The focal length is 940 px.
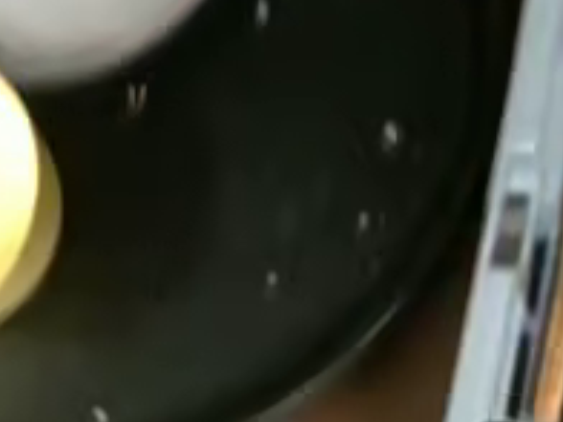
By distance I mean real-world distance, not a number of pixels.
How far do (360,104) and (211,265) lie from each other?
0.08 metres

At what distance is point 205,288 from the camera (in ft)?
1.19

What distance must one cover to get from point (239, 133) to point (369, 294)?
3.16 inches

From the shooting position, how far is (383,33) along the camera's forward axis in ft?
1.21

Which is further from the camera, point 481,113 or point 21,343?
point 21,343

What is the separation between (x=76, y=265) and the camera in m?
0.38

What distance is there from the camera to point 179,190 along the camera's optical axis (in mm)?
374

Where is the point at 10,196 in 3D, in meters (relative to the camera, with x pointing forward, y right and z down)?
(0.386, -0.115, -0.005)

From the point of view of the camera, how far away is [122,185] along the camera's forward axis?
0.38m

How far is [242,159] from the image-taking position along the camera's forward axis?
371 millimetres

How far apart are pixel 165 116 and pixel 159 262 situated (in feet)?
0.20

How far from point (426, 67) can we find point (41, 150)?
148 mm

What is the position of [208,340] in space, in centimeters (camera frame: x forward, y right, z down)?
(35.6, -2.8, 4.8)

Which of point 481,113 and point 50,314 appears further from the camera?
point 50,314

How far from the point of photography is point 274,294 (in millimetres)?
355

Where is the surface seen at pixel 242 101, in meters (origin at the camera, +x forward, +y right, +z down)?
(0.377, -0.016, -0.044)

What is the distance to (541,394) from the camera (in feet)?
1.03

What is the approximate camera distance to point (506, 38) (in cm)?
34.6

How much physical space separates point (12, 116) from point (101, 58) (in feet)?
0.16
